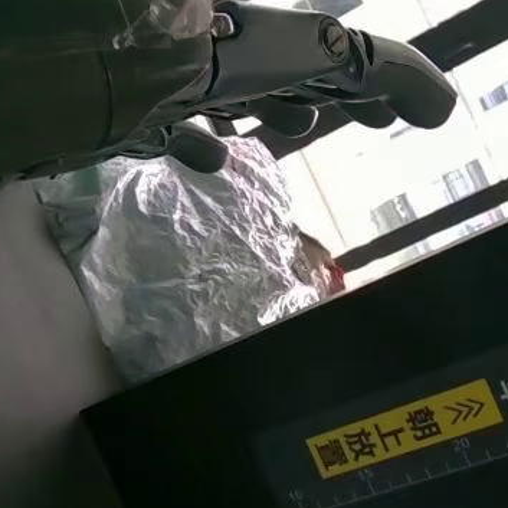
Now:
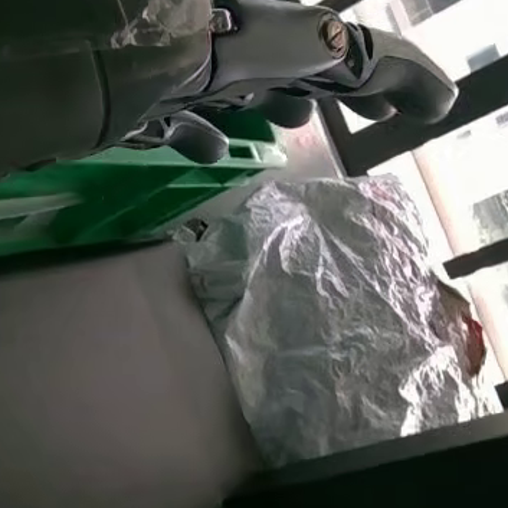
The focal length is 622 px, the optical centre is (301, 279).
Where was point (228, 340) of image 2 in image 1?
[83, 270]
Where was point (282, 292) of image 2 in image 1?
[141, 232]
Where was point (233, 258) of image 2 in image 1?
[87, 194]
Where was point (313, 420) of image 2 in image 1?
[172, 344]
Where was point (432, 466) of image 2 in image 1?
[264, 345]
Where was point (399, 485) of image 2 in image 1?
[238, 367]
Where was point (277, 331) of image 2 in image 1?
[135, 267]
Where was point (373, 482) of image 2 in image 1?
[215, 369]
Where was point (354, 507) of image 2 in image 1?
[201, 395]
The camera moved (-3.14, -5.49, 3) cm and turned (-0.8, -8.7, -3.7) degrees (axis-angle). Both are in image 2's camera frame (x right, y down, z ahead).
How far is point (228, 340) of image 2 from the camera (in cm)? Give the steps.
Match in image 1: (83, 270)
Lens distortion: small
Corrected for the turn = (83, 270) rotated by (0.8, 8.7, 3.7) degrees = (186, 251)
Shift in y = 251 − 340 = -89 px
Pixels from centre = 251 − 279 = -28 px
Depth = (focal length × move down − pixels from centre × move ahead) / shift = (622 × (-5.49) − (-28) × 3) / (-89) = (-3414.78 − (-84)) / (-89) = -3330.78 / (-89) = 37.4 cm
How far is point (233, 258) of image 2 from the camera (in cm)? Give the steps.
Match in image 1: (87, 194)
Lens distortion: small
Corrected for the turn = (87, 194) rotated by (0.8, 8.7, 3.7) degrees = (194, 178)
Shift in y = 178 − 258 = -80 px
Pixels from centre = 178 − 279 = -101 px
Depth = (focal length × move down − pixels from centre × move ahead) / shift = (622 × (-5.49) − (-101) × 3) / (-80) = (-3414.78 − (-303)) / (-80) = -3111.78 / (-80) = 38.9 cm
